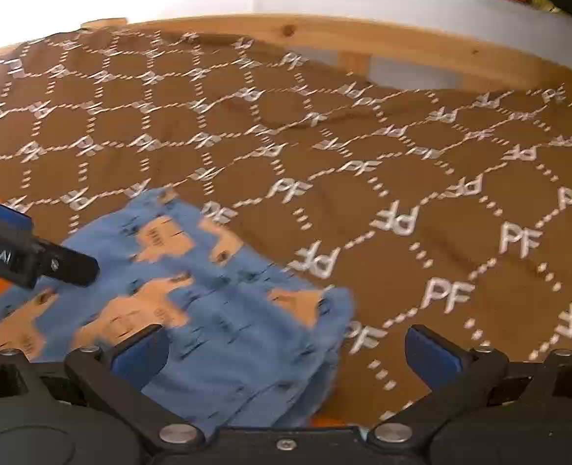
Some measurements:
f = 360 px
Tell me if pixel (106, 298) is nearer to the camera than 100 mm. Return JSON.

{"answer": false}

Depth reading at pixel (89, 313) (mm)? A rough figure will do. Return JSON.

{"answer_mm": 194}

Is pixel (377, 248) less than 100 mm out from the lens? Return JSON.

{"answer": false}

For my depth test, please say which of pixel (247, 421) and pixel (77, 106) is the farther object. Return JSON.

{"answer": "pixel (77, 106)"}

